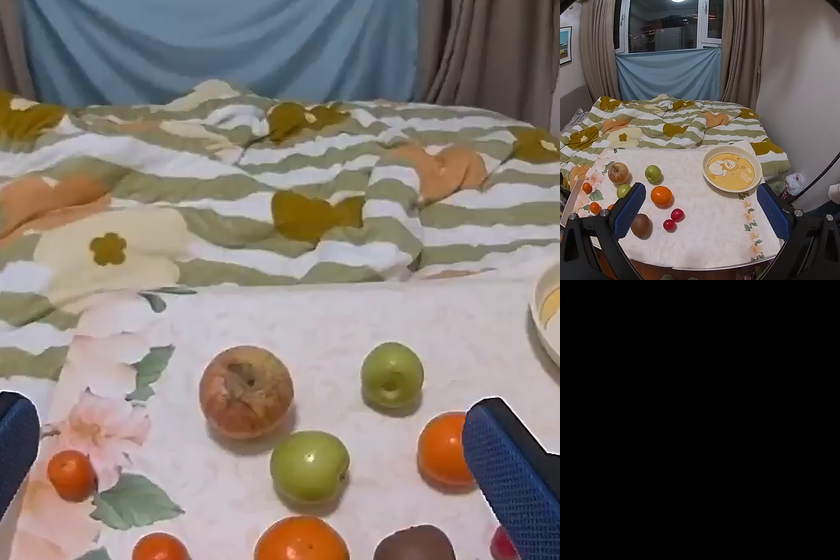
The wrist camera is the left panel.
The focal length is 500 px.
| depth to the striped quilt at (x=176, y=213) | 90.6 cm. |
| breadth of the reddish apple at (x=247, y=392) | 7.0 cm. |
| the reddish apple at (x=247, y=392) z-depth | 35.3 cm. |
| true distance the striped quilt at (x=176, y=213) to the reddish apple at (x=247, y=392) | 59.6 cm. |
